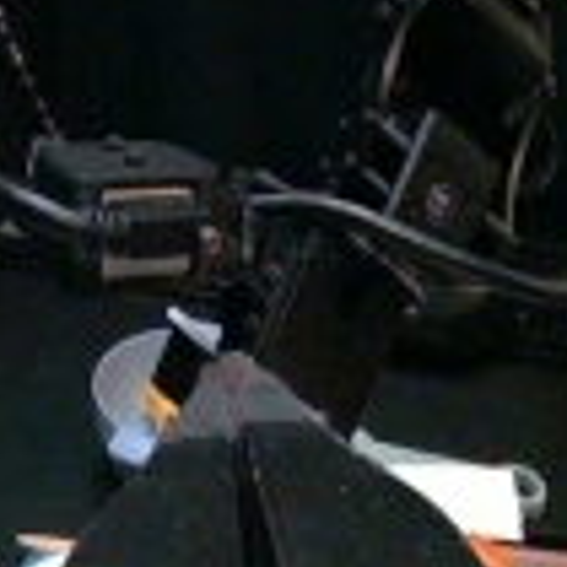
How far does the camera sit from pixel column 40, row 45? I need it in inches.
approx. 35.8in

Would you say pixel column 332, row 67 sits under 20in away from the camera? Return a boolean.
false

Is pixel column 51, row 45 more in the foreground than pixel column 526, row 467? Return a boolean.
false

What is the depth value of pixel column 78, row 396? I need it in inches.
approx. 25.8in

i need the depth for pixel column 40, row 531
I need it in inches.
approx. 21.6in

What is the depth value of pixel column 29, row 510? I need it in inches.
approx. 22.1in

